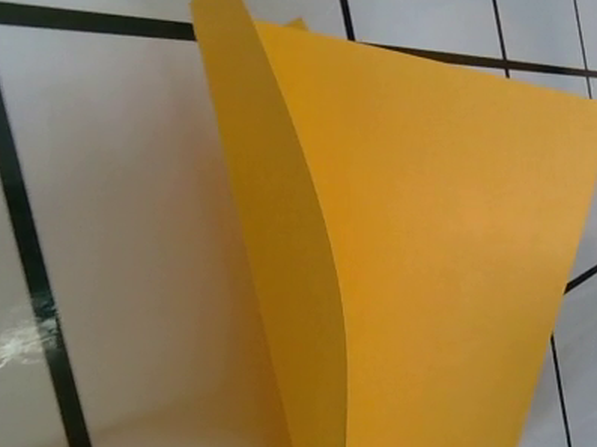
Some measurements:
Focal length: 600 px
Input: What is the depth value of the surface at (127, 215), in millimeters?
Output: 117 millimeters
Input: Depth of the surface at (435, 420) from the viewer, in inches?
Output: 5 inches
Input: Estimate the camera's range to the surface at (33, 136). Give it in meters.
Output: 0.11 meters
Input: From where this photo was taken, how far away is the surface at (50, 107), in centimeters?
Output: 11 centimeters
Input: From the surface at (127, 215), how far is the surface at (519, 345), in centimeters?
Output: 8 centimeters
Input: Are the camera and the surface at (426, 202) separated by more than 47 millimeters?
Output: yep
